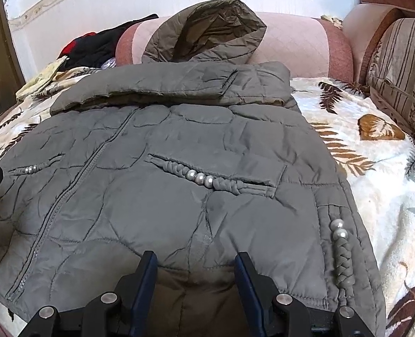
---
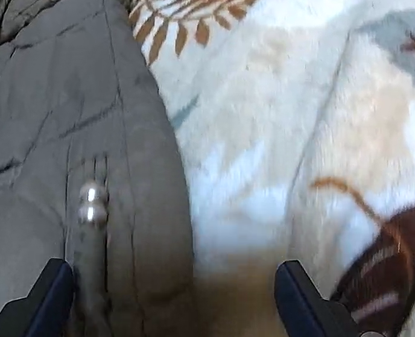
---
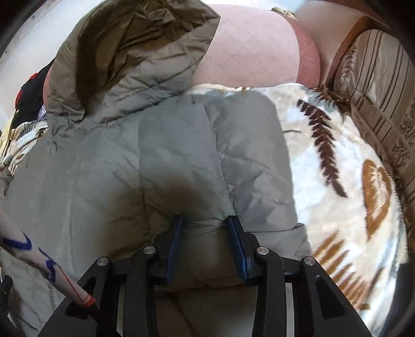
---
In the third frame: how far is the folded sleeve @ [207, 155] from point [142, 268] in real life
0.091 m

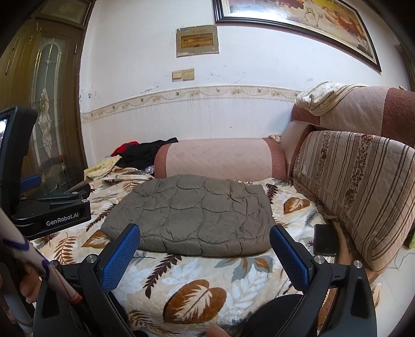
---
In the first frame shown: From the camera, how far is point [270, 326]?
0.059 m

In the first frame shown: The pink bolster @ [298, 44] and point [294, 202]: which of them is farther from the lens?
The pink bolster @ [298, 44]

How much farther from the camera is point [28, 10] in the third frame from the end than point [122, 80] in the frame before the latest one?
0.103 m

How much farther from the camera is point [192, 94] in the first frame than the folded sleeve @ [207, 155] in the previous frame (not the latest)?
0.203 m

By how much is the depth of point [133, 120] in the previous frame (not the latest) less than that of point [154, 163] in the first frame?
0.050 m

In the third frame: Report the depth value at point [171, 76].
0.196 m

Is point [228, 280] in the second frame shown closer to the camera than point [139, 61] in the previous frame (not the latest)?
Yes

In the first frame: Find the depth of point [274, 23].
0.552 m

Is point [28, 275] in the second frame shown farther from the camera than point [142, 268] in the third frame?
Yes

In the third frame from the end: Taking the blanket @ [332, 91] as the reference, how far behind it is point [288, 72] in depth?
0.029 m

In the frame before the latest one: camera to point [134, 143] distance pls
0.144 m

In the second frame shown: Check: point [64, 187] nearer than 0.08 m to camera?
No

